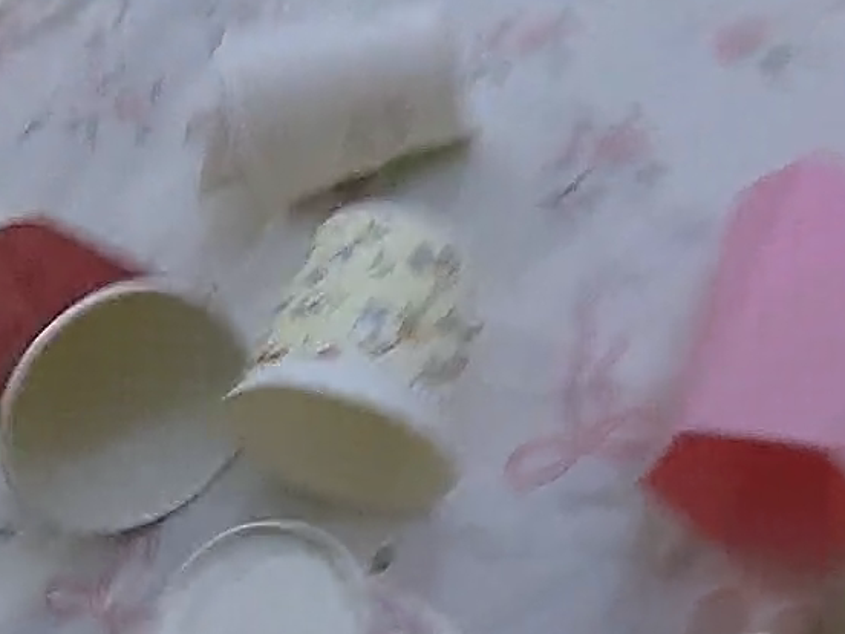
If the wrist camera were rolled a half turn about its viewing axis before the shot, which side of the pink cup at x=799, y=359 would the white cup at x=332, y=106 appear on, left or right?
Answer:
right
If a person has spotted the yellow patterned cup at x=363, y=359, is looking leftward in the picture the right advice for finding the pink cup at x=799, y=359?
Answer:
no
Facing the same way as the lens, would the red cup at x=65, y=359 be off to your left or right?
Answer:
left
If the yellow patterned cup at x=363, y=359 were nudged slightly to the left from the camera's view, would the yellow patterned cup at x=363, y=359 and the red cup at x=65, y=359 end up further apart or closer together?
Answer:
closer together
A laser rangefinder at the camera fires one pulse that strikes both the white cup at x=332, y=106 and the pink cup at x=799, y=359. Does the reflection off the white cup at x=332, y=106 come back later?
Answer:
yes
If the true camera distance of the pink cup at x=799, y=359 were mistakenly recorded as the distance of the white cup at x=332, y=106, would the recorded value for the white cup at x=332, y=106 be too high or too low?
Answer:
too low
